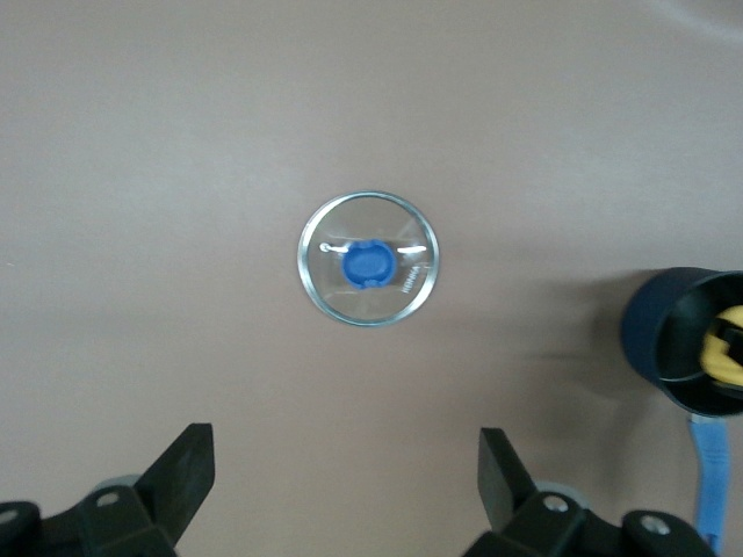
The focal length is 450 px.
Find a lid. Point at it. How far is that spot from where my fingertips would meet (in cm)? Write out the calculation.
Where the fingertips would meet: pixel (346, 453), depth ≈ 16.4 cm
Lid: pixel (367, 258), depth ≈ 50.8 cm
Forward = object depth − fingertip depth = 50.8 − 16.4 = 34.4 cm
Right of the fingertips ≈ 0.2 cm
Down from the fingertips ≈ -9.1 cm
Total distance = √(forward² + right² + down²) = √(34.4² + 0.2² + (-9.1)²) = 35.6 cm
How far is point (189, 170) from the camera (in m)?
0.556
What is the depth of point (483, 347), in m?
0.591
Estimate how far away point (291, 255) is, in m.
0.573
